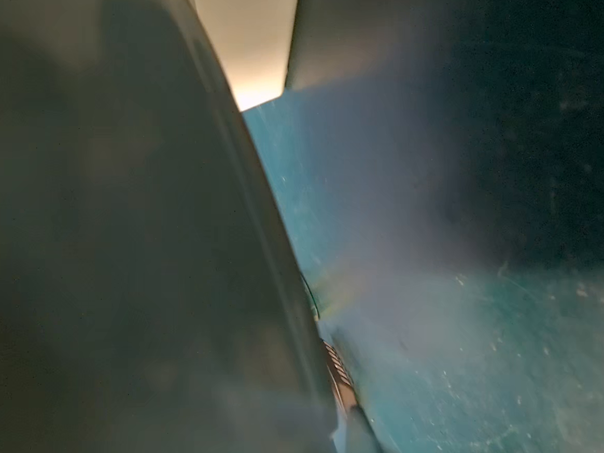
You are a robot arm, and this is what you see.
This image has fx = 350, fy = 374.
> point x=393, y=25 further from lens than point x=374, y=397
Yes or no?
No
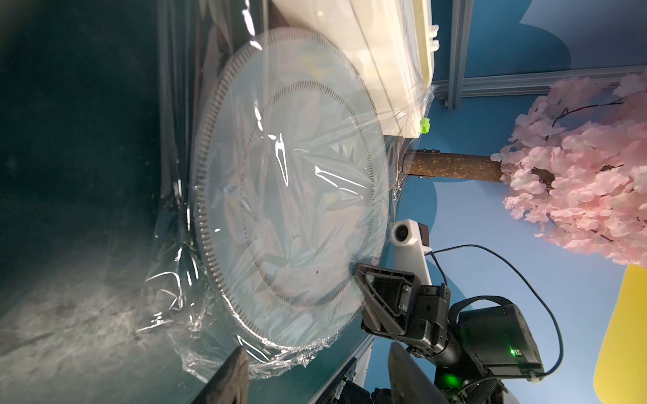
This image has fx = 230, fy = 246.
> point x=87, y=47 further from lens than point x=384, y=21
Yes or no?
No
